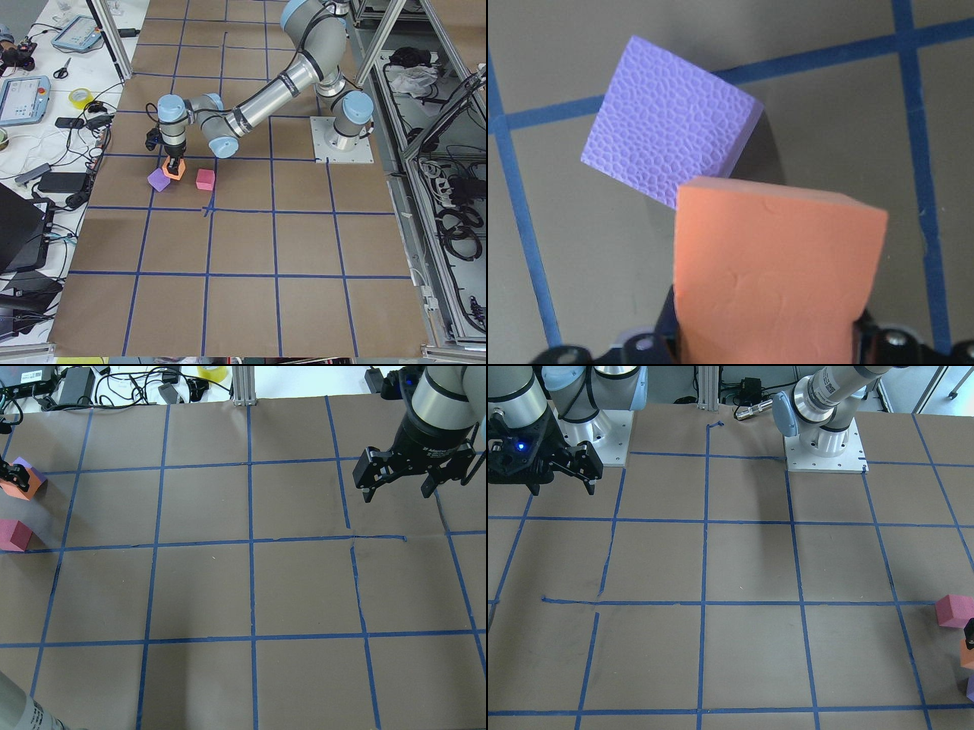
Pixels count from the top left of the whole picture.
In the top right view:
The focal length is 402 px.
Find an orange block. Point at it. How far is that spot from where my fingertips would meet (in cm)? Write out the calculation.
Where the fingertips would meet: at (761, 302), depth ≈ 15.9 cm
Orange block: at (777, 292), depth ≈ 12.6 cm
Forward = object depth - fingertip depth = 12.6 - 15.9 = -3.3 cm
Right of the fingertips ≈ 0.3 cm
Down from the fingertips ≈ -1.1 cm
Distance = √(forward² + right² + down²) = √((-3.3)² + 0.3² + (-1.1)²) = 3.5 cm
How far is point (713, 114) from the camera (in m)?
0.166
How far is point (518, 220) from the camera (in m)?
0.253
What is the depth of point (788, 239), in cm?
12.3
